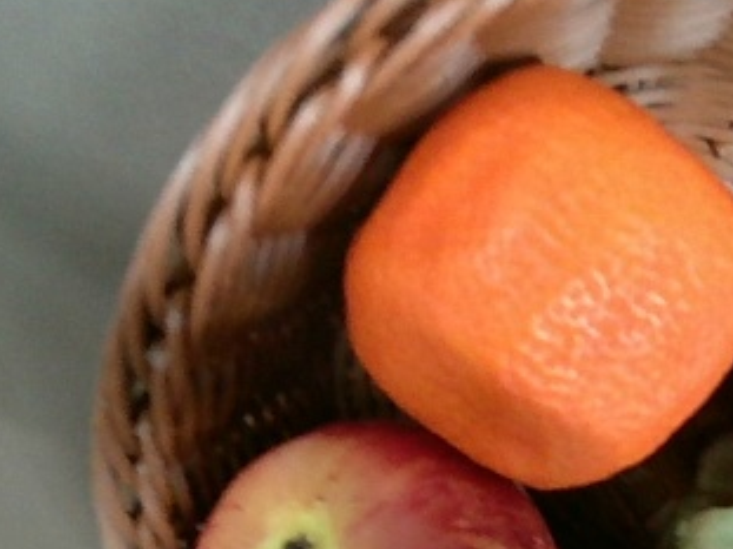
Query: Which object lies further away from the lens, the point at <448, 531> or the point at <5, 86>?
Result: point at <5, 86>
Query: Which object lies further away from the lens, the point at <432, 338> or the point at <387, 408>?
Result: point at <387, 408>
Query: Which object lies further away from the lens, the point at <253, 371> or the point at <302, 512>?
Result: point at <253, 371>
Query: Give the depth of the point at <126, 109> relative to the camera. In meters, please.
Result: 0.216
